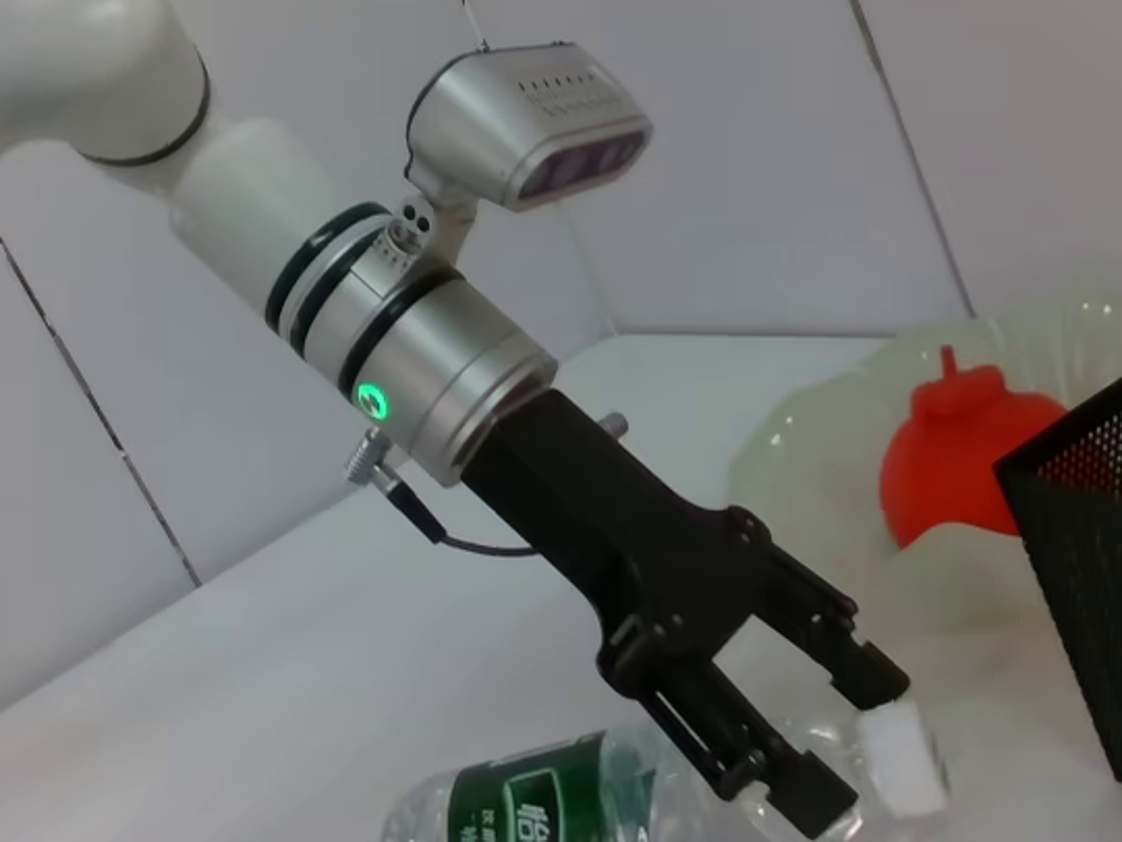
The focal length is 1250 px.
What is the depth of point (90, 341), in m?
0.924
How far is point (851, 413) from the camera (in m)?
0.590
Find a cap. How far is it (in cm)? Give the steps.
Pixel: (903, 755)
Edges: (867, 774), (931, 751)
Size in pixels = sqrt((931 - 867)**2 + (774 - 751)**2) = 68 px
Physical size ~ 2.0 cm
Depth = focal length * physical size / size in pixels = 1250 * 2.0 / 68 = 36.8 cm
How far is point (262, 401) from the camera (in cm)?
97.7
